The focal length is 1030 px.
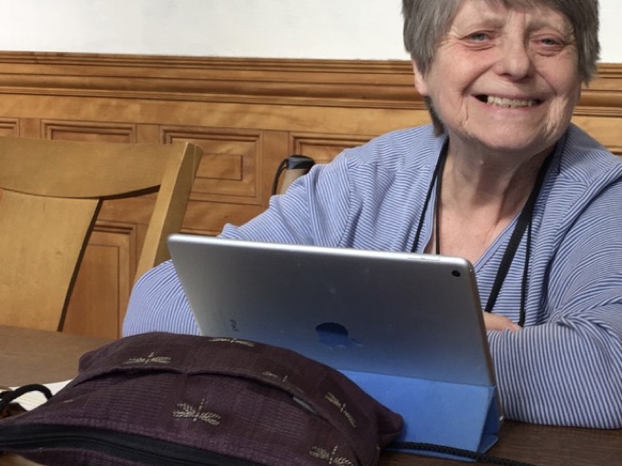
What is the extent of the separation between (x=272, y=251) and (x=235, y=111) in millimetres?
1830

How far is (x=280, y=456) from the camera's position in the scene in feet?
2.28

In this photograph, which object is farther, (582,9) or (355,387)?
(582,9)

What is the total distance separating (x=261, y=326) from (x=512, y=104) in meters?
0.58

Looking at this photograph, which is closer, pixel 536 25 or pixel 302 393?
pixel 302 393

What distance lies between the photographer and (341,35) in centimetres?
246

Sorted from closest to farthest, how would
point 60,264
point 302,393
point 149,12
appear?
point 302,393, point 60,264, point 149,12

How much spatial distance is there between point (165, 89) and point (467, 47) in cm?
145

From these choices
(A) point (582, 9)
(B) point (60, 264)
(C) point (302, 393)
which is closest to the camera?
(C) point (302, 393)

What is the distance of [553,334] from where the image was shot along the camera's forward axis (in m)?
1.02

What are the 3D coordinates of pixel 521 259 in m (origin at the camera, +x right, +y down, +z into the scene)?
(0.26, 0.03, 1.30)

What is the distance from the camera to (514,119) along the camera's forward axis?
130 centimetres

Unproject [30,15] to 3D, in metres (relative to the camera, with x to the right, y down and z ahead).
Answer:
(-0.77, -0.60, 2.80)

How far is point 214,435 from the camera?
0.71 meters

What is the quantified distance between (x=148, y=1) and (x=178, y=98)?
0.26 metres

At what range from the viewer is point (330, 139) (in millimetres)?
2521

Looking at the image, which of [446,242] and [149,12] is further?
[149,12]

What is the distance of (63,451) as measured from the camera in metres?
0.73

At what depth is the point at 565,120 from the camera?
4.38ft

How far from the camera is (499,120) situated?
1.31 metres

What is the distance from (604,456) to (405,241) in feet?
1.82

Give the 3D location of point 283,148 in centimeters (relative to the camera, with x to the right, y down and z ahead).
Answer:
(-7, -21, 258)

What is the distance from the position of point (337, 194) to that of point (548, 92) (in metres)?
0.32
